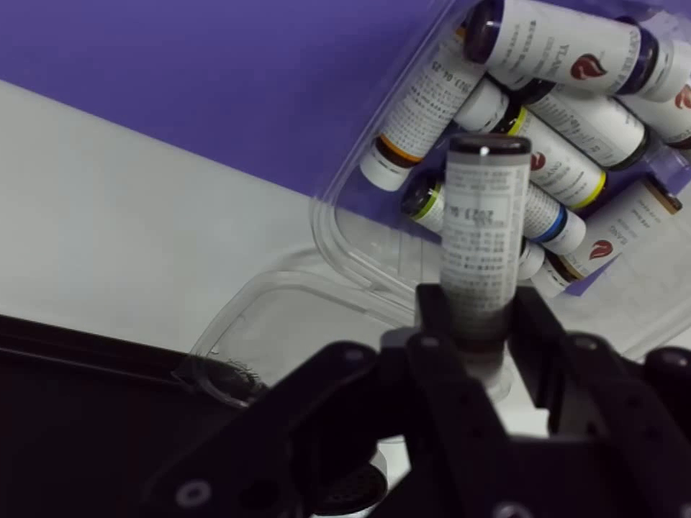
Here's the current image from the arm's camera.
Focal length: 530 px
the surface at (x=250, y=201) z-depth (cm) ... 28.0
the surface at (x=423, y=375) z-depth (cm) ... 11.0
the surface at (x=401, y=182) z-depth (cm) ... 24.0
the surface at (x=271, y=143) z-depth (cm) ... 25.7
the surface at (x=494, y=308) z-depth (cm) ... 15.2
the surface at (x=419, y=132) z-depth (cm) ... 21.2
